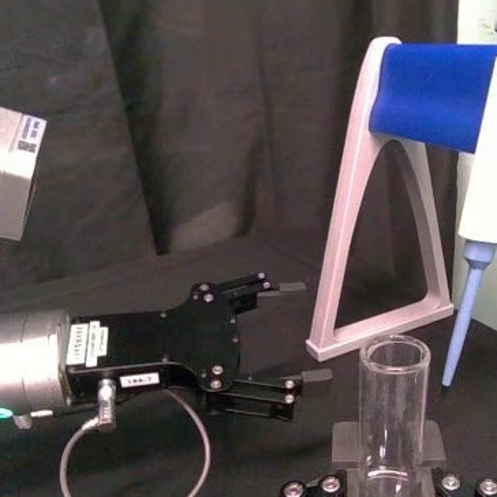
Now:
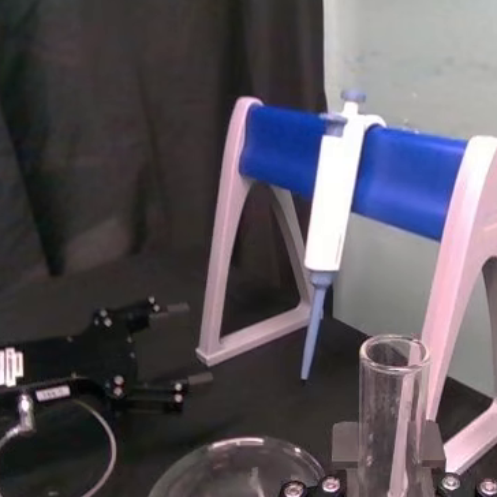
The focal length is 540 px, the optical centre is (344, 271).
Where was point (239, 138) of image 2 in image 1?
[372, 87]
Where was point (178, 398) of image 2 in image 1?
[288, 397]
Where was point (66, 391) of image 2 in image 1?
[155, 378]
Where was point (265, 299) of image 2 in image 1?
[384, 290]
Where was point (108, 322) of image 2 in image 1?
[209, 298]
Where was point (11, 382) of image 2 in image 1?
[92, 363]
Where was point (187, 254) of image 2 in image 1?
[298, 238]
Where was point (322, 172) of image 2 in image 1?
[494, 108]
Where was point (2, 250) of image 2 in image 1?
[110, 224]
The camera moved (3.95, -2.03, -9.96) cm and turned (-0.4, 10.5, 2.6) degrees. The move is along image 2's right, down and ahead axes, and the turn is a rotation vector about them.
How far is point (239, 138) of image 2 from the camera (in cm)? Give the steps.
Same point in image 1: (372, 87)
Lens distortion: small
With the camera's turn undone = (372, 87) rotated by (0.4, -10.5, -2.6) degrees = (264, 82)
Parallax in y = 82 - 138 = -56 px
Pixels from centre = 82 - 271 = -189 px
Depth = (focal length × move down - pixels from centre × move ahead) / parallax = (540 × (-2.03) - (-189) × (-9.96)) / (-56) = (-1096.2 - 1882.44) / (-56) = -2978.64 / (-56) = 53.2 cm
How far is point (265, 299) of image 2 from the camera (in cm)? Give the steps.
Same point in image 1: (384, 290)
Lens distortion: small
With the camera's turn undone = (384, 290) rotated by (0.4, -10.5, -2.6) degrees = (286, 287)
Parallax in x = 286 - 265 = 21 px
Pixels from centre = 286 - 344 = -58 px
Depth = (focal length × move right - pixels from centre × move ahead) / parallax = (540 × 3.95 - (-58) × (-9.96)) / 21 = (2133 - 577.68) / 21 = 1555.32 / 21 = 74.1 cm
